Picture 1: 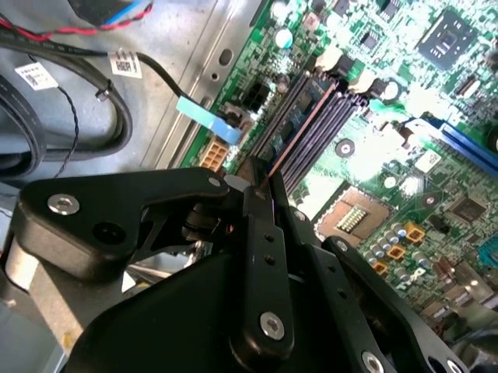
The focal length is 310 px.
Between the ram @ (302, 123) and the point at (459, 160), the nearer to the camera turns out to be the ram @ (302, 123).
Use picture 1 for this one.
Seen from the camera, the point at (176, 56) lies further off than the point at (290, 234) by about 0.057 m.
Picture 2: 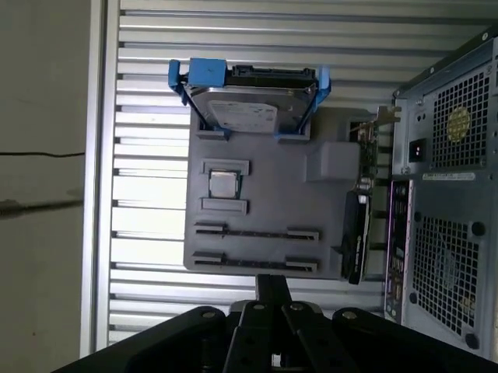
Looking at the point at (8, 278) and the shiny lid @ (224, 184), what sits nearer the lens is the shiny lid @ (224, 184).
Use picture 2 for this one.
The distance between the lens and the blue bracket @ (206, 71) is 0.220 m.
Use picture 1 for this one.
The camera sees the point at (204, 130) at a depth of 0.175 m.
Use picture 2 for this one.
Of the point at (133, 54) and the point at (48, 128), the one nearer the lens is the point at (133, 54).
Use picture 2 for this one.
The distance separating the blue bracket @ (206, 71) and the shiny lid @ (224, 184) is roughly 0.165 m.
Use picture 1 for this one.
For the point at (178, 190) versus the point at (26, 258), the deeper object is the point at (178, 190).
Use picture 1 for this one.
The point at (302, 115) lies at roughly 0.167 m from the camera.
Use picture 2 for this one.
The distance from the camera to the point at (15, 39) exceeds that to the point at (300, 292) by 0.832 m.
